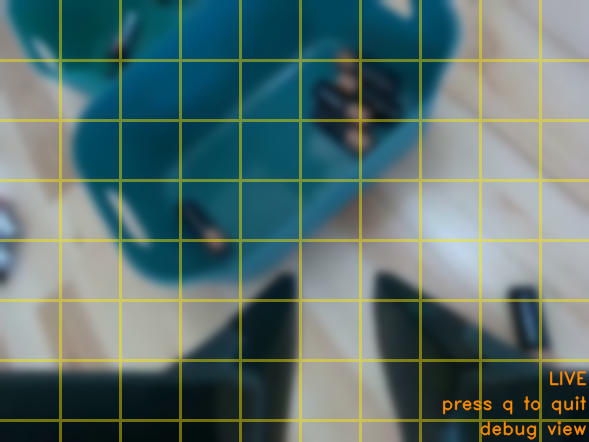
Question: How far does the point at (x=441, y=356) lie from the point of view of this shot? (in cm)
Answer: 6.4

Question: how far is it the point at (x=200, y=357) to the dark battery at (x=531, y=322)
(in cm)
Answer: 18.9

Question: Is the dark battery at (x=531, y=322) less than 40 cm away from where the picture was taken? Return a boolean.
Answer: True

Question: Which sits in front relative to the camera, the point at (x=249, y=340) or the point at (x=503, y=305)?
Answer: point at (x=249, y=340)

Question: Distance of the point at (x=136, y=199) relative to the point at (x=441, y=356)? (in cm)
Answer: 23.7

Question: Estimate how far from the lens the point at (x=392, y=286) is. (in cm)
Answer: 9.4

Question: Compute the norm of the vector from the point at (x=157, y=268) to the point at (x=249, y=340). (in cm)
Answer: 14.8

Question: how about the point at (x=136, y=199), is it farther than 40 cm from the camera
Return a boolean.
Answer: False

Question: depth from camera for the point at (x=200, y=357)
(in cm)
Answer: 6.2

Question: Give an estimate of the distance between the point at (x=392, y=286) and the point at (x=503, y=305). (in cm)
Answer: 15.0

